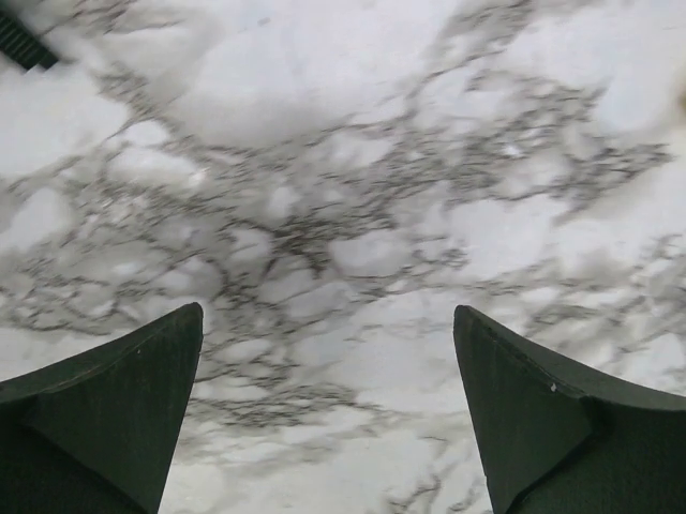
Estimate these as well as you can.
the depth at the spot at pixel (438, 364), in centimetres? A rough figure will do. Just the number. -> 22
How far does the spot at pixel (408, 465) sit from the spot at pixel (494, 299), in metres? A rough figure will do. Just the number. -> 0.10
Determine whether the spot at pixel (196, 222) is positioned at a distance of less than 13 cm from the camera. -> no
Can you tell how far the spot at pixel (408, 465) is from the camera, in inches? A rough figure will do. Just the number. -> 9
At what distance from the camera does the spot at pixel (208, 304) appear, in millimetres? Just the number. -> 192
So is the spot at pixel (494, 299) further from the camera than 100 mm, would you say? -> yes
